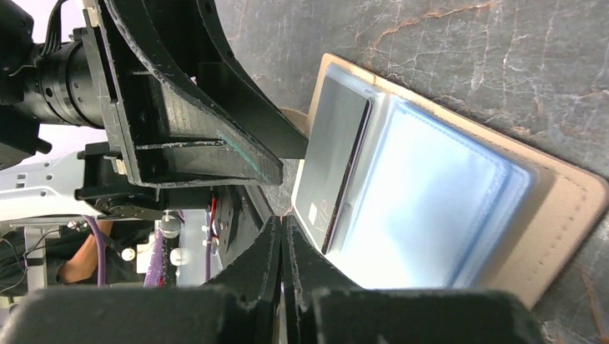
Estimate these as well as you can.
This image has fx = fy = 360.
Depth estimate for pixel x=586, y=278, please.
94 millimeters

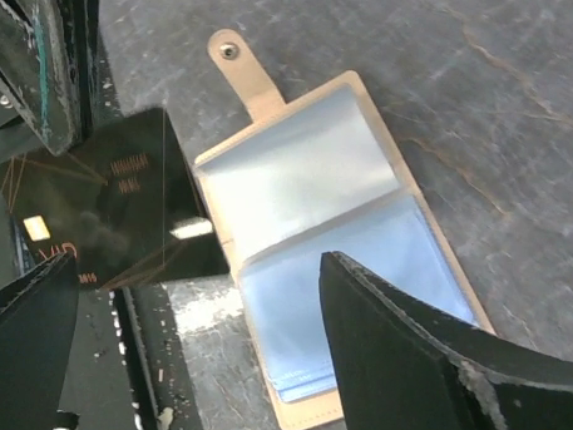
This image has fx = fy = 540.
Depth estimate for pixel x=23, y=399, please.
97 millimeters

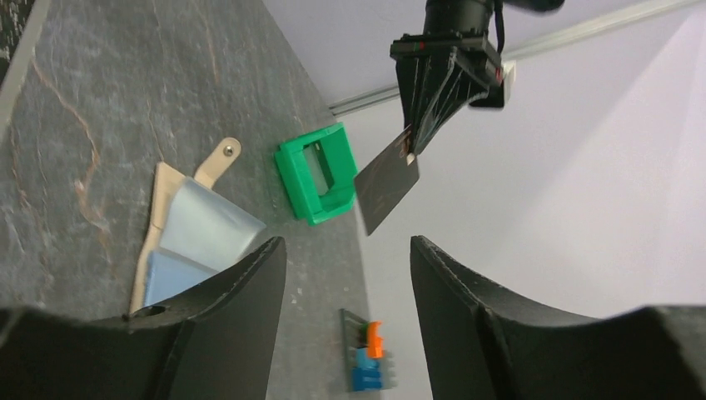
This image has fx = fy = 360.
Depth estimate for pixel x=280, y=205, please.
488 millimeters

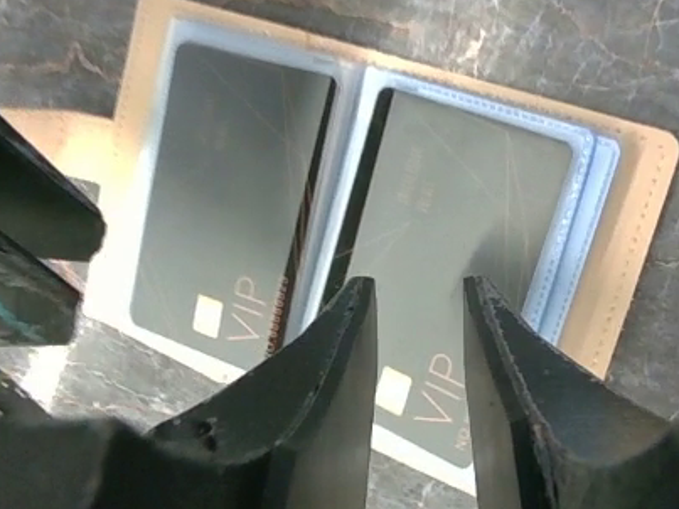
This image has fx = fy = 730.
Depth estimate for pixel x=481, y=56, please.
182 millimeters

